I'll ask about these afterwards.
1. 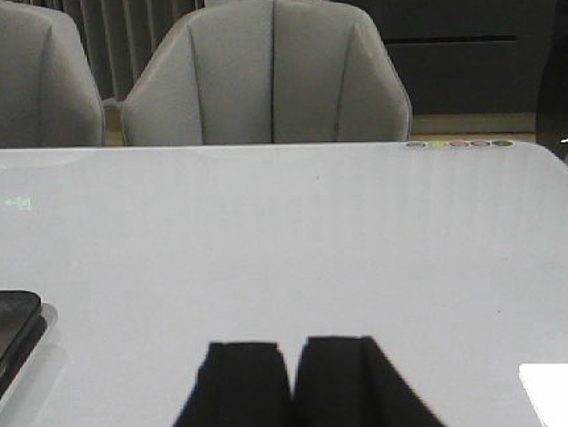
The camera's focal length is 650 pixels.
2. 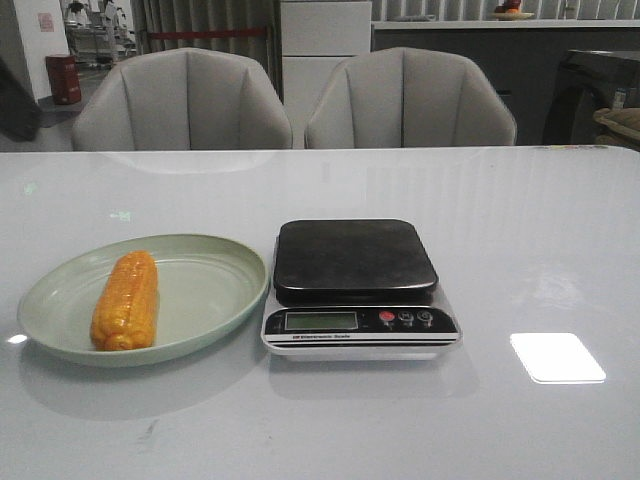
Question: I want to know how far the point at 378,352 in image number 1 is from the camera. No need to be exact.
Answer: Roughly 12 cm from the viewpoint.

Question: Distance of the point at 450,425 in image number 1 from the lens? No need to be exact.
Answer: Roughly 38 cm.

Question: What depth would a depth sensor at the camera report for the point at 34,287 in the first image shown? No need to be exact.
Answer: It's 54 cm away.

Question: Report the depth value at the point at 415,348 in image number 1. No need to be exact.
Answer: About 45 cm from the camera.

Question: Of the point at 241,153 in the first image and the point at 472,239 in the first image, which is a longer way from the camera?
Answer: That would be the point at 241,153 in the first image.

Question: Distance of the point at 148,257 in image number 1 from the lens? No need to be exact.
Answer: The camera is 58 cm from the point at 148,257 in image number 1.

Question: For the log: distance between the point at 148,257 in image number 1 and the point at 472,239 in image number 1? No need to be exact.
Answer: They're about 30 cm apart.

